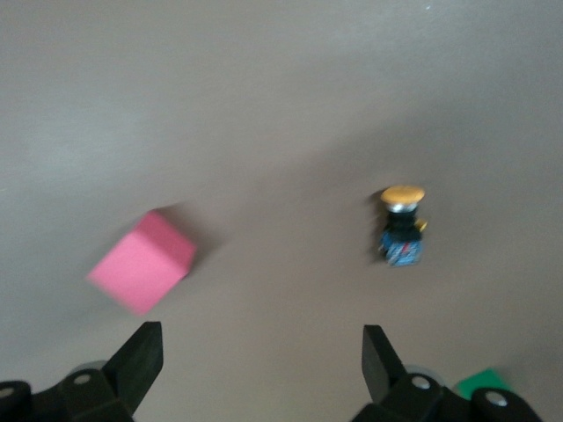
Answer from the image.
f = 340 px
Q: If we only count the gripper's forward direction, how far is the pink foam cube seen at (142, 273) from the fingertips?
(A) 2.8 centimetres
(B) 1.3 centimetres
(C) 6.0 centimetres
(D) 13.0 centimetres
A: (D)
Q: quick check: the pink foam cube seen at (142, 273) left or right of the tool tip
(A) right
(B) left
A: (B)
